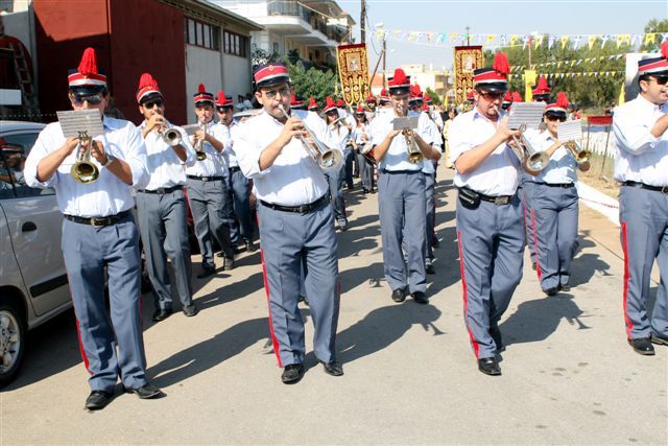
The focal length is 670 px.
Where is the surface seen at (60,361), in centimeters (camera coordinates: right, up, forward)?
(-215, -109, 526)

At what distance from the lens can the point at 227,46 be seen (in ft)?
87.5

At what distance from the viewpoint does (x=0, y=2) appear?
16.8 meters

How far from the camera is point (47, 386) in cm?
475

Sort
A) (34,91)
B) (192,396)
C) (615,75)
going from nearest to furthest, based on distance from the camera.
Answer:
(192,396)
(34,91)
(615,75)

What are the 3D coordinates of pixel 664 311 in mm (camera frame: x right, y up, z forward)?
(2615, -702, 5320)

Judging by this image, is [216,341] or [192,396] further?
[216,341]

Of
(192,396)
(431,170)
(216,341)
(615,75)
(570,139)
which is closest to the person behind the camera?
(192,396)

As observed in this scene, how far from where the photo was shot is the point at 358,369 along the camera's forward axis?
4.95 metres

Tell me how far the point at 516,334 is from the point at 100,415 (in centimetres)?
337

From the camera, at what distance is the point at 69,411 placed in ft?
14.2

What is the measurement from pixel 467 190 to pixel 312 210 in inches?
45.9

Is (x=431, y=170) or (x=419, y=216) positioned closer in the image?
(x=419, y=216)

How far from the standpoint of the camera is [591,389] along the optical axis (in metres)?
4.52

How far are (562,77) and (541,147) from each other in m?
46.9

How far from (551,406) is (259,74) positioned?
2.87 metres

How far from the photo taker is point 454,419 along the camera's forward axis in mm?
4066

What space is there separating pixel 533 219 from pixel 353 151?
11.4m

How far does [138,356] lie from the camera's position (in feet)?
14.8

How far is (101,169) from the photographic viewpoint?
14.2ft

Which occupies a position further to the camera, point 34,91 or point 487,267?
point 34,91

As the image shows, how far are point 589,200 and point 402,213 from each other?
7.89 metres

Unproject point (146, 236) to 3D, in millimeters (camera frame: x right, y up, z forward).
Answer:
(-1837, -133, 6590)
